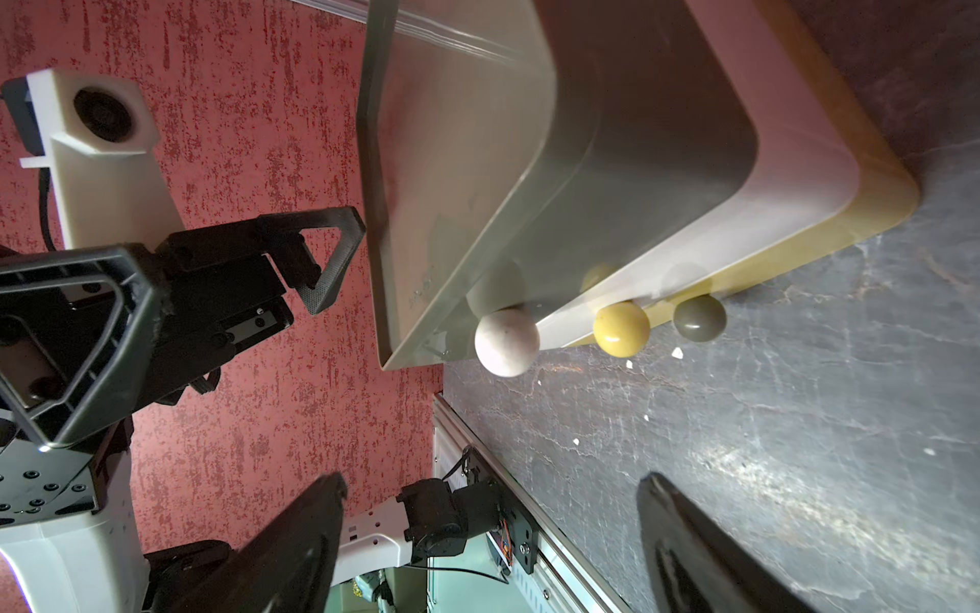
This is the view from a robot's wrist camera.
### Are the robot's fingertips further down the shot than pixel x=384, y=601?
No

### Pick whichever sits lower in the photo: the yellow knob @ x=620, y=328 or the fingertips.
The fingertips

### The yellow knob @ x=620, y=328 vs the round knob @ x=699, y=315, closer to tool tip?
Nearer: the yellow knob

